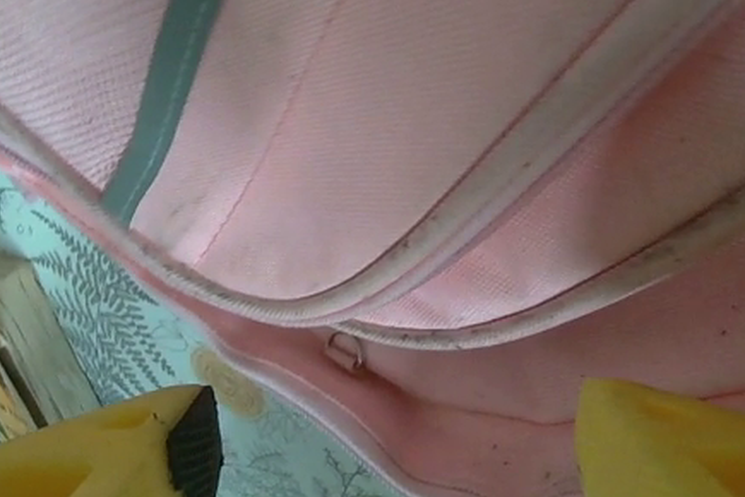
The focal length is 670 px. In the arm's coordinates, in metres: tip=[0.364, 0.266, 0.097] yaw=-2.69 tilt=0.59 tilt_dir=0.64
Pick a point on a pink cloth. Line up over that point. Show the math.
Pink cloth: at (519, 4)
Where the gripper would land: (493, 281)
Gap right in the image ≈ 0.002 m
Gap up in the image ≈ 0.050 m
Image right, in the arm's axes = (cos(yaw), sin(yaw)) = (cos(-2.69), sin(-2.69)) = (-0.900, -0.436)
Image up, in the arm's axes = (-sin(yaw), cos(yaw)) = (0.436, -0.900)
Move = gap right × image right + gap up × image up = 0.002 × (-0.900, -0.436) + 0.050 × (0.436, -0.900) = (0.020, -0.046) m
New position = tip + move = (0.364, 0.266) + (0.020, -0.046) = (0.384, 0.220) m
Distance to move = √(0.020² + (-0.046)²) = 0.050 m
Already lined up (within 0.02 m)? 0.050 ≥ 0.02, so no
